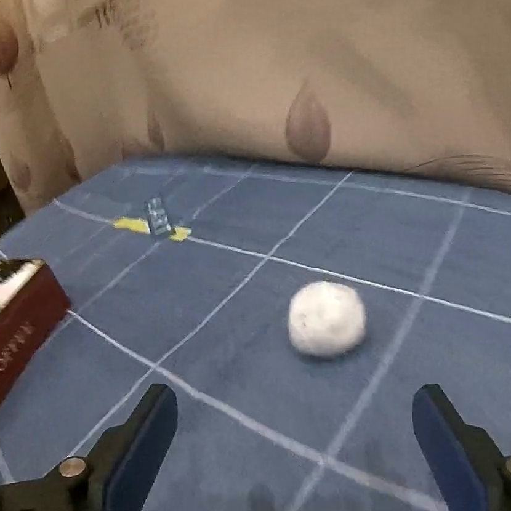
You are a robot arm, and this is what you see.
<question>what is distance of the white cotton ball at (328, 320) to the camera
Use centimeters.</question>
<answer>19.5</answer>
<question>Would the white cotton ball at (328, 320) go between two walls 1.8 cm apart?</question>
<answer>Nope.</answer>
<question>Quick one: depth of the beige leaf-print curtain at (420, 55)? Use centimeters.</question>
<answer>27.4</answer>
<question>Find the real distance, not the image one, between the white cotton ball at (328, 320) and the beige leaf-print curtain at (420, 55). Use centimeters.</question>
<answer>25.3</answer>
